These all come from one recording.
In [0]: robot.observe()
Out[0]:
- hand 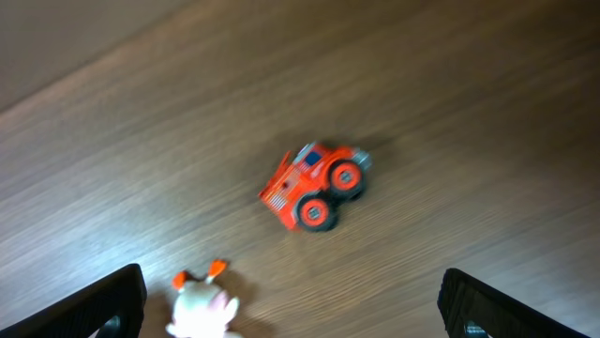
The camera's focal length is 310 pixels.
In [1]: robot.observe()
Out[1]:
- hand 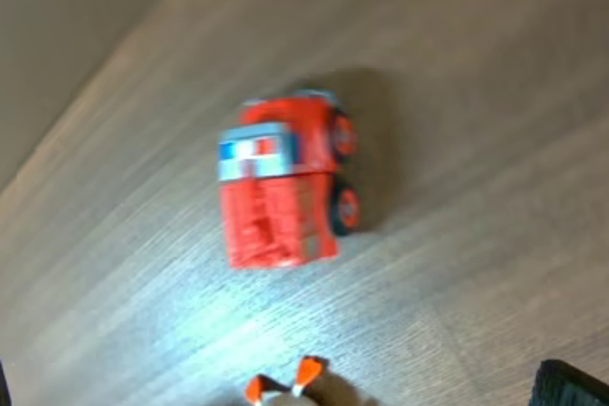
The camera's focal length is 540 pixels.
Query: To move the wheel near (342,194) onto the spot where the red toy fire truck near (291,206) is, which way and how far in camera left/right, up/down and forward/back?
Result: left 3.0 cm, down 0.5 cm, back 3.6 cm
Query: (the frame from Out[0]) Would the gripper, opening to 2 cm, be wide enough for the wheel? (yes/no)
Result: no
